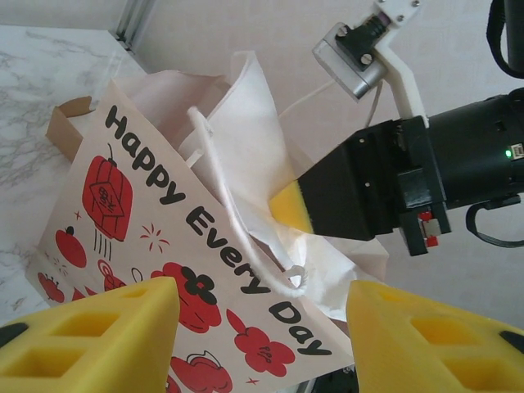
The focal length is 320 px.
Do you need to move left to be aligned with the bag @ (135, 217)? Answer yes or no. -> yes
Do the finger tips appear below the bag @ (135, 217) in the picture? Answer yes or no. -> yes
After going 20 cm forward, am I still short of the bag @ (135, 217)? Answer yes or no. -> no
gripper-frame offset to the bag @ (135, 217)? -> 8.3 cm to the left; 4.1 cm down; 10.2 cm forward
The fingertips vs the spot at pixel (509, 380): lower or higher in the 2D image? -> higher
